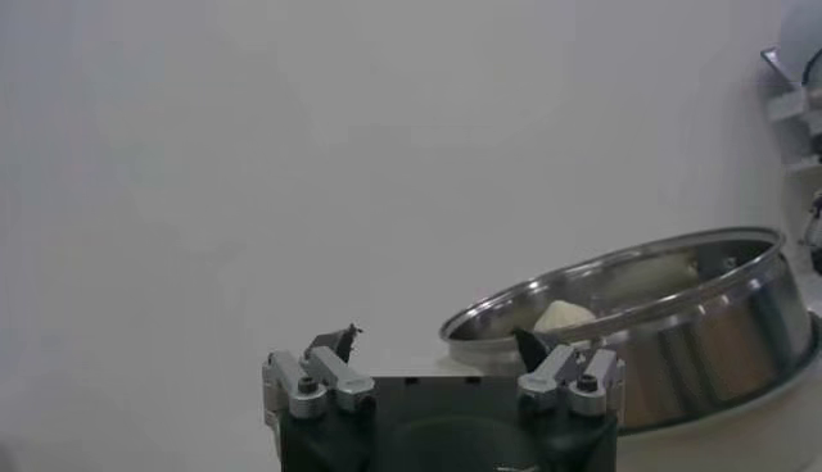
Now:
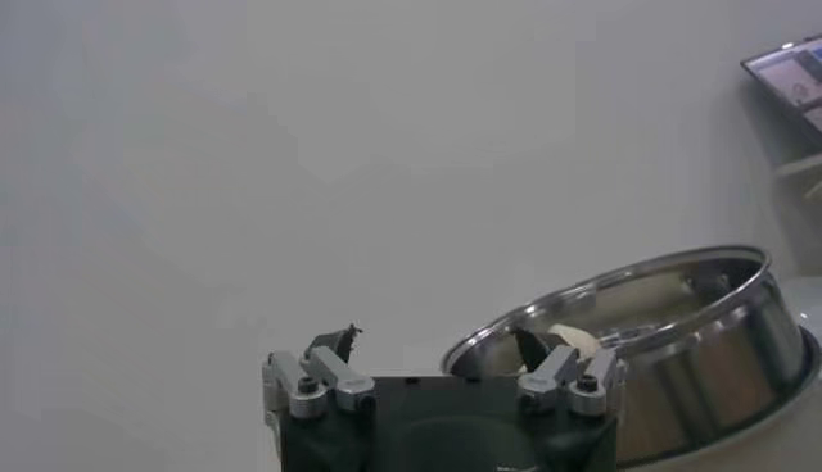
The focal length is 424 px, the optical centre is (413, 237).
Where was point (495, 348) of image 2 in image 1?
[496, 322]
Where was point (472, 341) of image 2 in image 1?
[472, 312]
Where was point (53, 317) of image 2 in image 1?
[54, 276]
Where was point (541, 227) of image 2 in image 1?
[546, 210]
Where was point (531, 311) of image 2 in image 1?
[534, 286]
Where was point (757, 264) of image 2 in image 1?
[769, 245]
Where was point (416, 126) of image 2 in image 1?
[425, 101]
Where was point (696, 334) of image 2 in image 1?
[700, 307]
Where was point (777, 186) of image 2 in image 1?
[788, 181]
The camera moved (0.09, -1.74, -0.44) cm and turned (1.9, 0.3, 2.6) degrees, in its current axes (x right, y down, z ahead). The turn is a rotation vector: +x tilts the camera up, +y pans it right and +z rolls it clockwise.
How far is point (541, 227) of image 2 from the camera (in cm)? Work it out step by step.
Same point in image 1: (546, 210)
Lens distortion: small
Without the rotation = (546, 210) rotated by (-1.9, -0.3, -2.6) degrees = (542, 218)
Disparity in y = 218 − 227 = -9 px, too small to triangulate
Depth ≈ 78.3 cm
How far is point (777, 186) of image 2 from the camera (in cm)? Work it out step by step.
Same point in image 1: (788, 181)
Lens distortion: small
Without the rotation = (788, 181) rotated by (-1.9, -0.3, -2.6) degrees = (780, 179)
Disparity in y = 179 − 186 = -7 px, too small to triangulate
Depth ≈ 91.1 cm
